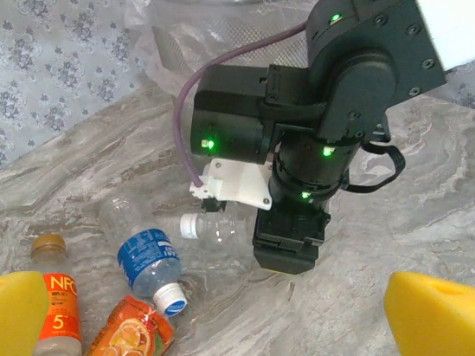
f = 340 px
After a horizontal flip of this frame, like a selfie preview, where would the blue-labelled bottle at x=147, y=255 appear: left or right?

Right

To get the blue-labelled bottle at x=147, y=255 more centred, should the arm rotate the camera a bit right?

No

